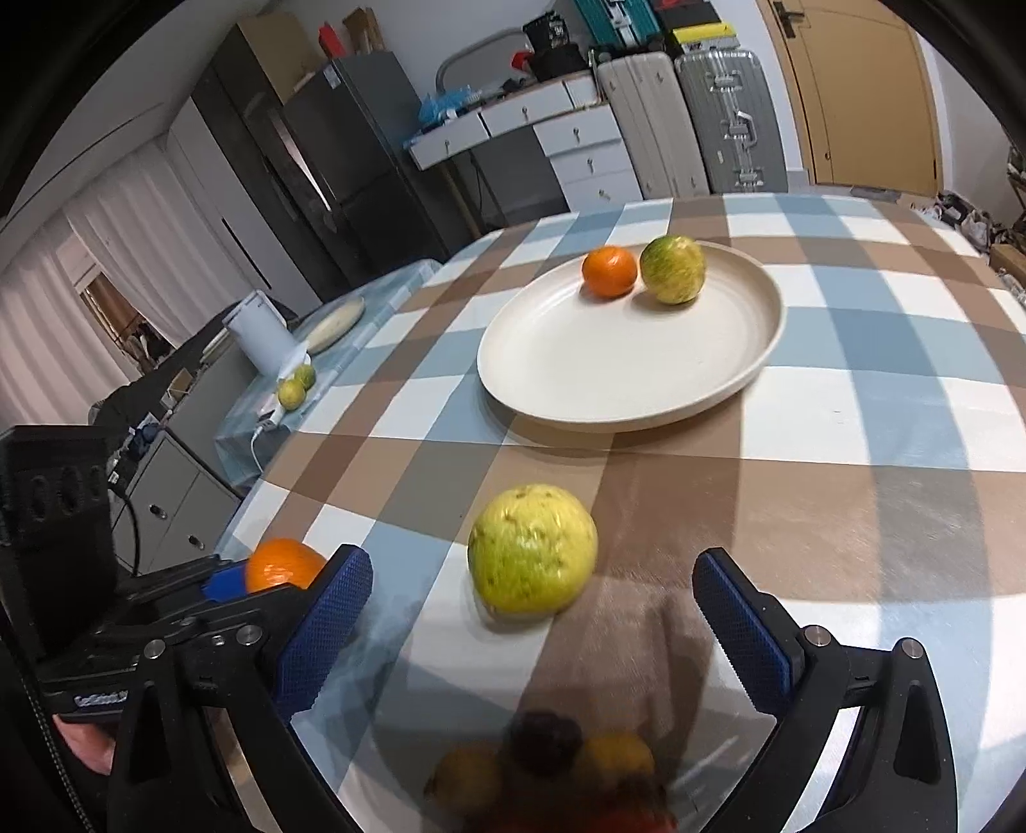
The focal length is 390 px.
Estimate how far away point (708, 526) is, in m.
0.149
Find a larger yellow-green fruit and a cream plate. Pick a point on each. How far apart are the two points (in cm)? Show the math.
Larger yellow-green fruit: pixel (532, 548), depth ≈ 12.8 cm
Cream plate: pixel (564, 357), depth ≈ 25.6 cm
Difference across the image ≈ 9.4 cm
Depth difference = 25.6 − 12.8 = 12.8 cm
Total distance = √(difference across the image² + depth difference²) = √(9.4² + 12.8²) = 15.9 cm
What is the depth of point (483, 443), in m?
0.235
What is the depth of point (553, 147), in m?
1.371
